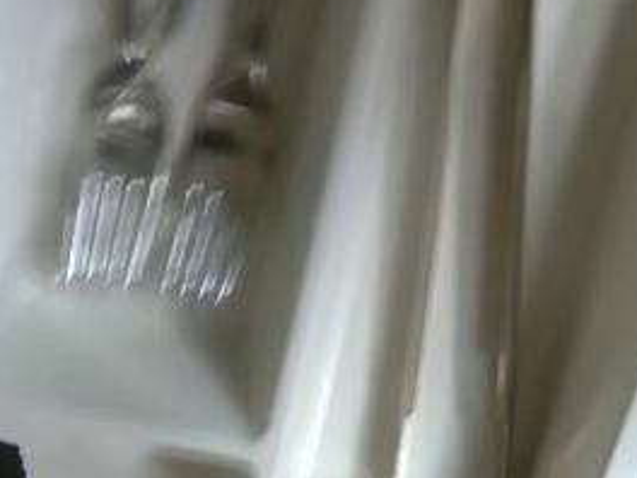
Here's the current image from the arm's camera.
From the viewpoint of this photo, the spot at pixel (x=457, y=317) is 26.5 cm away.
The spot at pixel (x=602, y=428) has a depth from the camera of 26.0 cm.
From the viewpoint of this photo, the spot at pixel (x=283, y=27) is 23.4 cm away.
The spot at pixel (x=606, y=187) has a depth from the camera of 24.6 cm.
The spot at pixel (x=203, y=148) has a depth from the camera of 24.7 cm.
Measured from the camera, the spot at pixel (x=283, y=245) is 25.7 cm away.
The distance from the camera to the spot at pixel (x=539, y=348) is 26.7 cm.
